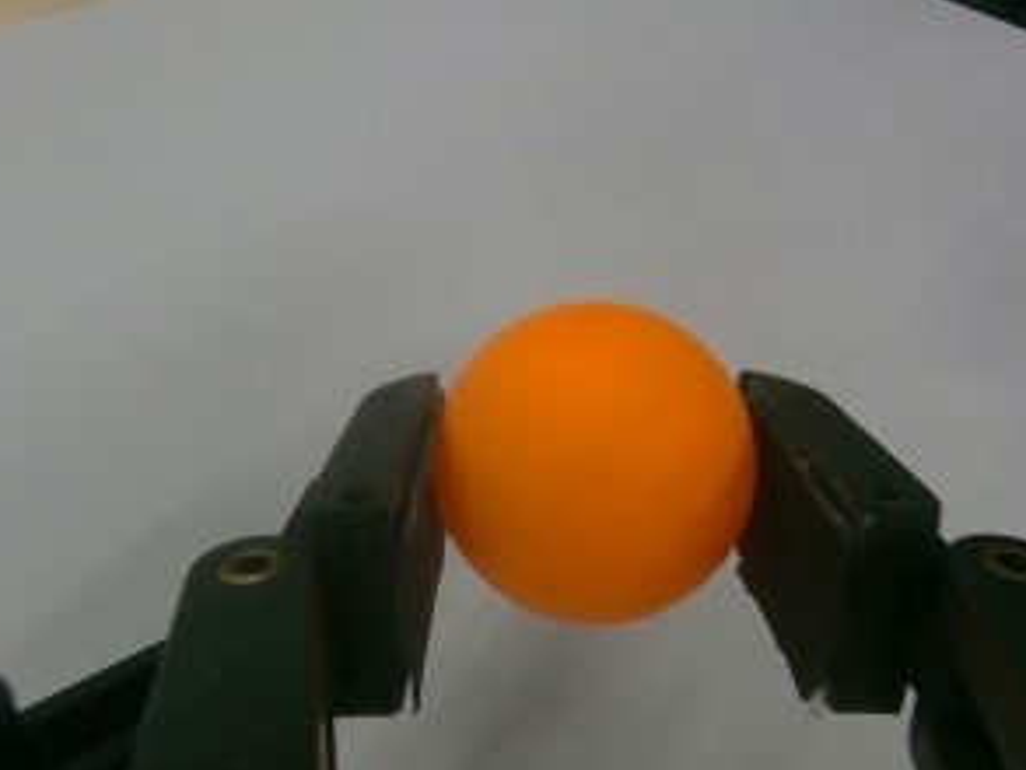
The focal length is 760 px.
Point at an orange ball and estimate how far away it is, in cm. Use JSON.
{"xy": [593, 432], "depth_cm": 6.9}
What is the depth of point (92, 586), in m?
0.143
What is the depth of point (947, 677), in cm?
6.6
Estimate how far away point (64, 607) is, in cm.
14.0
